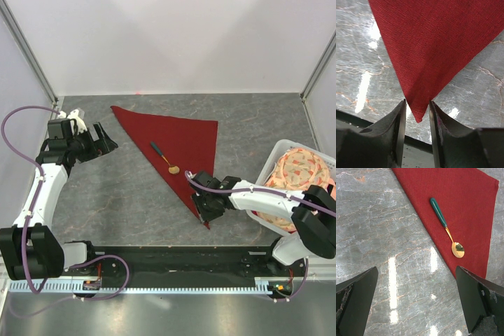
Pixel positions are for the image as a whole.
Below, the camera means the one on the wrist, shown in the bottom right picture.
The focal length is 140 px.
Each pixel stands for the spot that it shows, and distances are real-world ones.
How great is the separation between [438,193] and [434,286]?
9.84 inches

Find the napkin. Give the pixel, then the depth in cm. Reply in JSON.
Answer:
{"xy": [461, 203], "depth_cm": 40.7}

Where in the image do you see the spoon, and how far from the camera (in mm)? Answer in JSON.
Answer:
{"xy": [446, 227], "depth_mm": 376}

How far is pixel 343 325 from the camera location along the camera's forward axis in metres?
0.080

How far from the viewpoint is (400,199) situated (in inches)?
12.41

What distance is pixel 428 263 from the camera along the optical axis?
1.196ft

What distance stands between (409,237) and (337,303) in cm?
26.6

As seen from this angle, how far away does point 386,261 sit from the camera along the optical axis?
0.307 m

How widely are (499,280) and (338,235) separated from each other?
560 millimetres

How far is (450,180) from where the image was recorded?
38.3 centimetres

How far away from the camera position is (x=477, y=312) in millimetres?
95

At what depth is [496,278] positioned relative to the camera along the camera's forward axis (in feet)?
1.719

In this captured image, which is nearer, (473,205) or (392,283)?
(392,283)

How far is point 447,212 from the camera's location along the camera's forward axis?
0.381 metres

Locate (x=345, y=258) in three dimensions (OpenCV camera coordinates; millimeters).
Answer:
(-147, 13, 265)

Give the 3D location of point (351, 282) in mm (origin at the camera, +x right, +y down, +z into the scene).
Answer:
(-49, 22, 97)

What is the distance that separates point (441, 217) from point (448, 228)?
4.3 centimetres

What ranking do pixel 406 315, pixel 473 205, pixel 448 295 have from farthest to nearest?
pixel 473 205 → pixel 448 295 → pixel 406 315

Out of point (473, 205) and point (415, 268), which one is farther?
point (473, 205)
